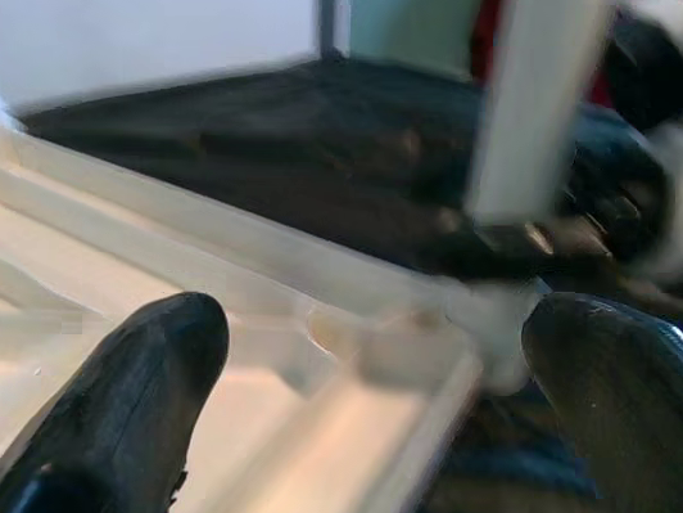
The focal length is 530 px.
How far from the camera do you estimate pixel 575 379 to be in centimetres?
8.6

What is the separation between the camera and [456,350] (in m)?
0.23

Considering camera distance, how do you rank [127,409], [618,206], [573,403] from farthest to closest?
[618,206] → [573,403] → [127,409]

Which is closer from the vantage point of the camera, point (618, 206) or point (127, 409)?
point (127, 409)

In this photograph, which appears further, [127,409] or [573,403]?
[573,403]

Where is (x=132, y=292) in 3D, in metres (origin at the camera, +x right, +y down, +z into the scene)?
(-0.103, 0.018, 0.256)

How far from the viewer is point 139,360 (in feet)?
0.23

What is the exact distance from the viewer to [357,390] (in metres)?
0.21

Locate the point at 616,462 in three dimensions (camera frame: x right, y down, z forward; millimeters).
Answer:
(39, 30, 75)

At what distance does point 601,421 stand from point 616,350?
0.01 metres

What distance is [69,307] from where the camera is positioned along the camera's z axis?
23.9cm

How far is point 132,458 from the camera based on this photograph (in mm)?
63

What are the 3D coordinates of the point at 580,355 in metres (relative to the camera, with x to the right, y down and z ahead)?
(0.038, 0.016, 0.084)

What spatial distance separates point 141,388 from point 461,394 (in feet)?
0.56

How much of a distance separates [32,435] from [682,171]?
228 mm

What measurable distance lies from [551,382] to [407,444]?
0.12 meters

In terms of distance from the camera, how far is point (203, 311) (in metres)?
0.09

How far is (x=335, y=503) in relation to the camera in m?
0.18

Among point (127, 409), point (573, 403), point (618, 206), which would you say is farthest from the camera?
point (618, 206)

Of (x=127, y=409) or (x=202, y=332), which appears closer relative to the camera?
(x=127, y=409)

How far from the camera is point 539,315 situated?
3.86 inches

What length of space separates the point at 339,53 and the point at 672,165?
757 millimetres
